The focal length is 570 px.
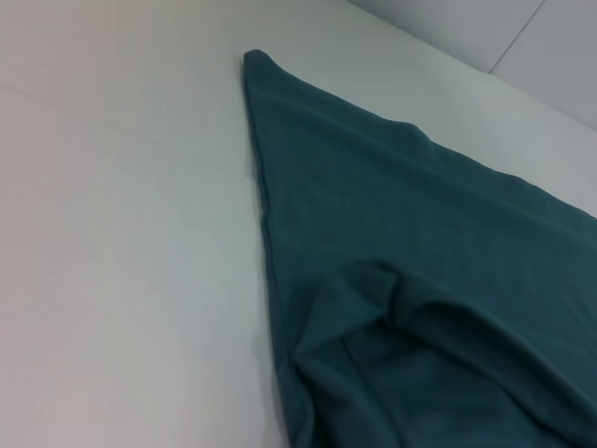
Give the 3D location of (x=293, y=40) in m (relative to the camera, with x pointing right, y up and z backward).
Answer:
(-0.005, 0.192, -0.605)

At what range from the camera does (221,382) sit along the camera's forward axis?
0.236 meters

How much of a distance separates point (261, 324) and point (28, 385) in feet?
0.351

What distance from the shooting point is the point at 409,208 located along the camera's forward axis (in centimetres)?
44.2

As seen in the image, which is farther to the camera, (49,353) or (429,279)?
(429,279)

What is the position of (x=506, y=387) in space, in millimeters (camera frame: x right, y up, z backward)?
(116, -91, -325)

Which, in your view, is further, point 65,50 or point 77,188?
point 65,50

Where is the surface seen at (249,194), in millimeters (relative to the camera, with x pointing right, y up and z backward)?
(-30, 18, -351)

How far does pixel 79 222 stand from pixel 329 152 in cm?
22.6

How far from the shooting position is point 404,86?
67.4cm

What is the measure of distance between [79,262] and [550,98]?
0.957m

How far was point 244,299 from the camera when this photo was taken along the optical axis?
0.914 feet

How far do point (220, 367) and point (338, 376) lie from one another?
56 millimetres

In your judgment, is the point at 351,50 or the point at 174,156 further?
the point at 351,50

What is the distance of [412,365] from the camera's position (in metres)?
0.303

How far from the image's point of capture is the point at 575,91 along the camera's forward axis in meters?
1.010

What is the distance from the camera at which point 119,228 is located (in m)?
0.273

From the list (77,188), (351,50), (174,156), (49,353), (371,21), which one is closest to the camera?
(49,353)

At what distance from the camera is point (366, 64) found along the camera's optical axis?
665 millimetres

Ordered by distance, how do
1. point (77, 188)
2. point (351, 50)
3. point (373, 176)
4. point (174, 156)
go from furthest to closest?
point (351, 50), point (373, 176), point (174, 156), point (77, 188)

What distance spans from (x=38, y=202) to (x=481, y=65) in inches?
32.91

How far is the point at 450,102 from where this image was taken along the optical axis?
2.368 feet

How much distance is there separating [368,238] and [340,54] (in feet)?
1.095
